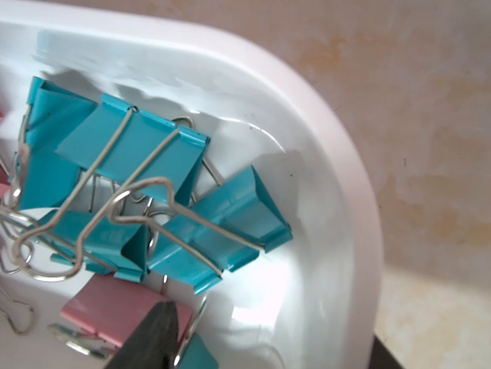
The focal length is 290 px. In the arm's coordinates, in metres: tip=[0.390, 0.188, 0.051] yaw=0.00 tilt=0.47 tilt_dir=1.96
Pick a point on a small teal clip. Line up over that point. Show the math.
Small teal clip: at (58, 112)
Spot straight below the gripper: (261, 273)
Error right in the picture ≈ -0.092 m
Error up in the picture ≈ 0.070 m
Picture right, in the arm's axes = (cos(yaw), sin(yaw)) = (cos(0.00), sin(0.00)) = (1.000, 0.000)
Picture up, in the arm's axes = (-sin(yaw), cos(yaw)) = (0.000, 1.000)
Move = error right · picture right + error up · picture up = -0.092 · (1.000, 0.000) + 0.070 · (0.000, 1.000) = (-0.092, 0.070) m
New position = tip + move = (0.390, 0.188) + (-0.092, 0.070) = (0.298, 0.258) m
Length of the move = √((-0.092)² + 0.070²) = 0.116 m
Lined up to begin with (within 0.02 m)? 0.116 ≥ 0.02, so no
